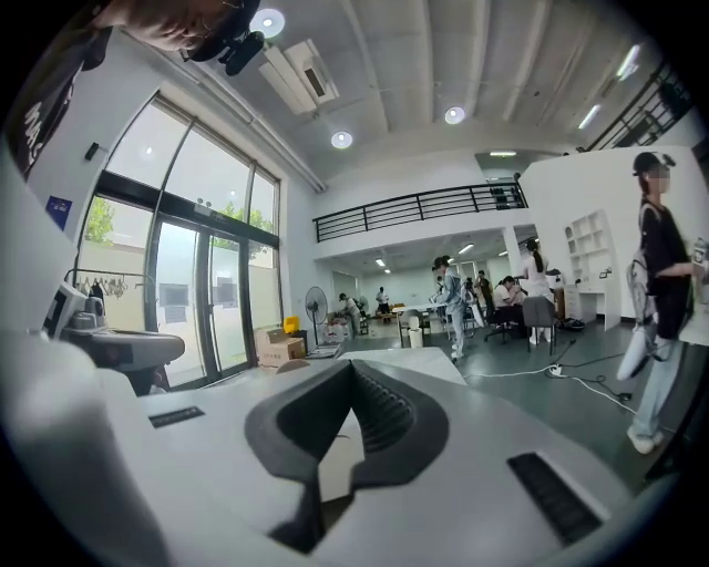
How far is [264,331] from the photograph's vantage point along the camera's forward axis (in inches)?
100.54

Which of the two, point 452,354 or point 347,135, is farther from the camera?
point 347,135

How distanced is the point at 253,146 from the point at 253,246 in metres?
2.204

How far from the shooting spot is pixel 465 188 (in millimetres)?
3635

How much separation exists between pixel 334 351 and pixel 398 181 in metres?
4.755

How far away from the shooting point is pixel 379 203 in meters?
4.435

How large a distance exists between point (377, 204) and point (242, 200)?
3.426 m

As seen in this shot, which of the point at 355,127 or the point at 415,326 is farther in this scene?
the point at 355,127

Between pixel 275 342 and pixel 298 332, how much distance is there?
2.327 ft

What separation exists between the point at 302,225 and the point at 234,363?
3.750 m

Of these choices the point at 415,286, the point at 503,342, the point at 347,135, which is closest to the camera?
the point at 503,342

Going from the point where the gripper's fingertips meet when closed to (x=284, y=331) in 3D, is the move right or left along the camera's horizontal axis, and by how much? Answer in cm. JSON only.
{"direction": "left", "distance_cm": 137.0}

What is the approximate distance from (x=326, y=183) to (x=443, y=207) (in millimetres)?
3831

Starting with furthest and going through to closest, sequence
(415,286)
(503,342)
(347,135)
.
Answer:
1. (415,286)
2. (347,135)
3. (503,342)

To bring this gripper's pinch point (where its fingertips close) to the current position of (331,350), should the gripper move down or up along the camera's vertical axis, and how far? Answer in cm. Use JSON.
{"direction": "down", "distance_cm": 132.3}

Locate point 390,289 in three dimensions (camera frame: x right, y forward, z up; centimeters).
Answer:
(161.3, 744.6, -52.5)

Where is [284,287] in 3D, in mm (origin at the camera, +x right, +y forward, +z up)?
(-1649, 3632, -213)

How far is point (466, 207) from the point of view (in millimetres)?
3708

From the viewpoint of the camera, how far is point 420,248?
507.6 cm

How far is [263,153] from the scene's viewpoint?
9.496 ft

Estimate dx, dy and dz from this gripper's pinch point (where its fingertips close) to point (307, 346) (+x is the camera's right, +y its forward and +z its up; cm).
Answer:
(-97.5, 305.5, -134.0)

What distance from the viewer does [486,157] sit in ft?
12.112

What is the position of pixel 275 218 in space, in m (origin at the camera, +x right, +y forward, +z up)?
(-2.042, 3.827, 1.518)

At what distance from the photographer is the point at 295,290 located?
3765 millimetres

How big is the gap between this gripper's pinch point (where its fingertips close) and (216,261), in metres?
3.121

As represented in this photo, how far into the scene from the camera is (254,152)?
277.6cm

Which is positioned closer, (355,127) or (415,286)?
(355,127)
